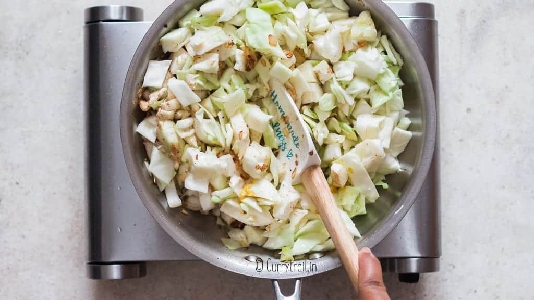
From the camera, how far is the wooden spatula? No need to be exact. The wooden spatula sits about 78 centimeters away.
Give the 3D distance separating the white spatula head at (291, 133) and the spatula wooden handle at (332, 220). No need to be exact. About 9 centimeters, straight-line.
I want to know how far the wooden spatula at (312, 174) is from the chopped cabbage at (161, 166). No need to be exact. Around 14 centimeters, point to point.
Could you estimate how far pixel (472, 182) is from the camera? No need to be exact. Around 90 centimeters.
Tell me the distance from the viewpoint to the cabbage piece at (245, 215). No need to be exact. It's roughly 78 centimeters from the lens.
